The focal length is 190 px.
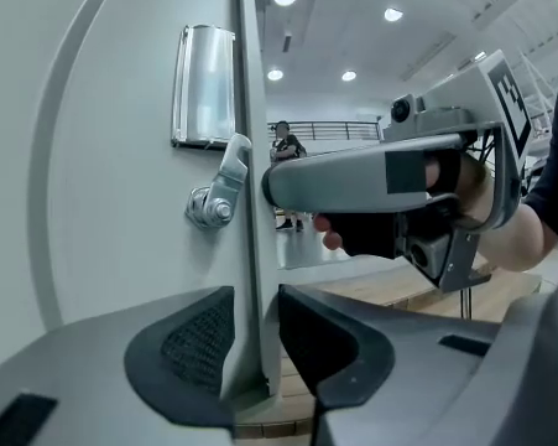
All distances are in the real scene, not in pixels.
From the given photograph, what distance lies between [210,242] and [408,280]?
3.894ft

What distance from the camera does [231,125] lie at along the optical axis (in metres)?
0.108

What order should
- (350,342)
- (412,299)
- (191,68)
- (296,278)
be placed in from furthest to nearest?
(296,278), (412,299), (191,68), (350,342)

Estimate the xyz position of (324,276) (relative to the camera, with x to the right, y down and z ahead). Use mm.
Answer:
(287, 339, 1166)

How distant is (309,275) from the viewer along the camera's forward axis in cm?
115.4

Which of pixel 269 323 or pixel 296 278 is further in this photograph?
pixel 296 278

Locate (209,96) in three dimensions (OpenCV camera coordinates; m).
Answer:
(-0.045, -0.084, 0.101)

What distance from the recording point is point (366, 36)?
2.632 metres

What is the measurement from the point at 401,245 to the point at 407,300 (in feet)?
2.889

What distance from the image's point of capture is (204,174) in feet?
0.350

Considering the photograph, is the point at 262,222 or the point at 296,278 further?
the point at 296,278

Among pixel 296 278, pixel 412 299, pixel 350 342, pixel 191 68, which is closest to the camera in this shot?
pixel 350 342

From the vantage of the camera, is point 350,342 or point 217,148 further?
point 217,148

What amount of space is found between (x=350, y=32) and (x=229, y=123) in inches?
189.67

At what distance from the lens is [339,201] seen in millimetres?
83

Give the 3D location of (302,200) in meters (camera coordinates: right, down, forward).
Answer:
(0.011, -0.011, 0.088)

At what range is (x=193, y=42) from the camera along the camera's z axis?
0.299 feet

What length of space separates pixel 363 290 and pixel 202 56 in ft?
3.661

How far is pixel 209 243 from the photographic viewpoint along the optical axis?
112 millimetres

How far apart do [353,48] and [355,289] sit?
4841 mm

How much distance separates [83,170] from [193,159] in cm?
6.8

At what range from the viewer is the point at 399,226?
122mm

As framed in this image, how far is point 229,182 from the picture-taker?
10.3 cm
